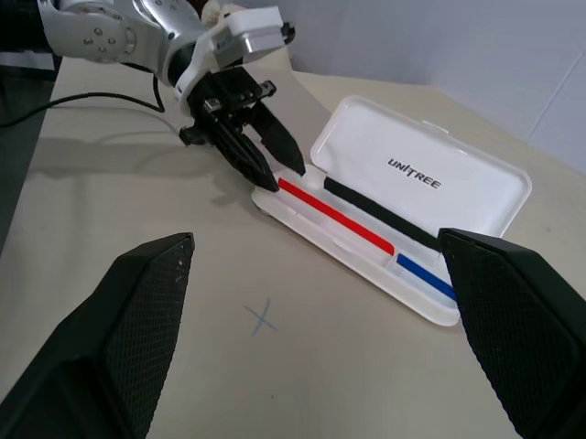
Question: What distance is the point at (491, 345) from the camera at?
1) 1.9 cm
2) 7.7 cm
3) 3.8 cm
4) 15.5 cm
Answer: 2)

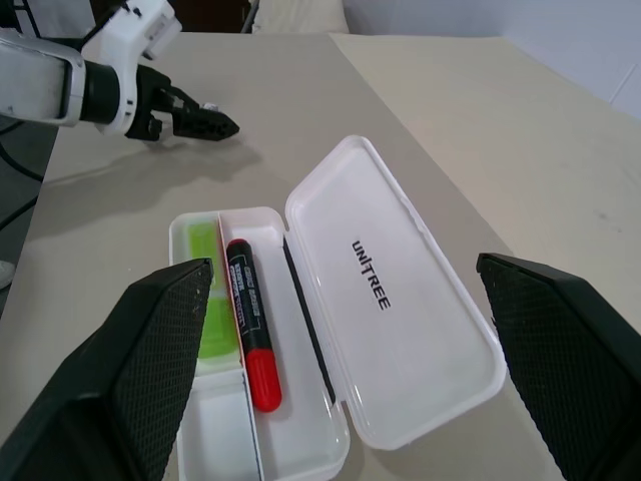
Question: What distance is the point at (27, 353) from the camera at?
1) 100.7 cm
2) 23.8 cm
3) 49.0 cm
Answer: 2)

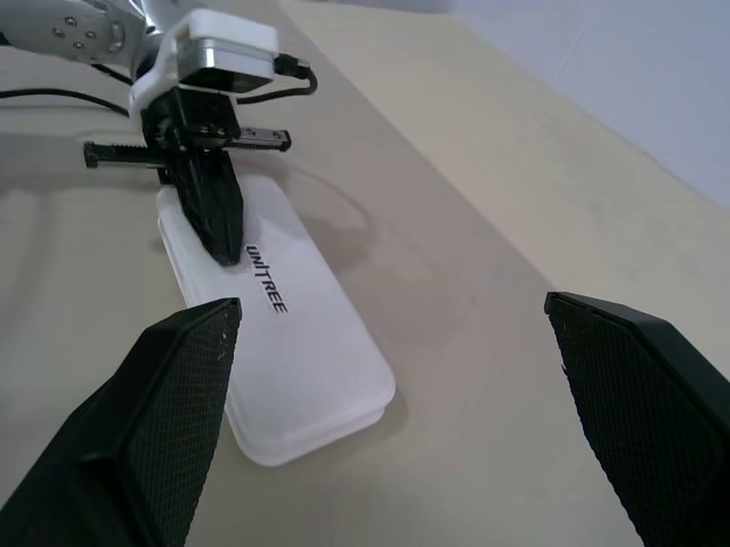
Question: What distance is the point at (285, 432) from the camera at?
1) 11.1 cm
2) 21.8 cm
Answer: 2)

